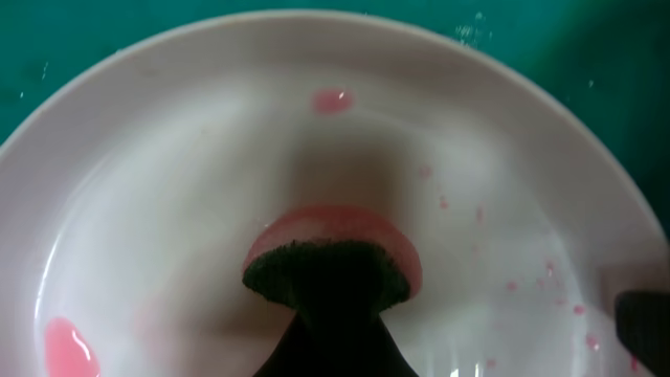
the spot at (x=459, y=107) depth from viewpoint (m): 0.087
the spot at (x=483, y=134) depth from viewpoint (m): 0.088
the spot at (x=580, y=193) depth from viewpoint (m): 0.086
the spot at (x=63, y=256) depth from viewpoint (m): 0.097
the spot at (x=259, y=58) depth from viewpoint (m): 0.087
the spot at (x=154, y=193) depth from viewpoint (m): 0.094
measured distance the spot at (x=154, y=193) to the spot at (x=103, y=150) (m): 0.018
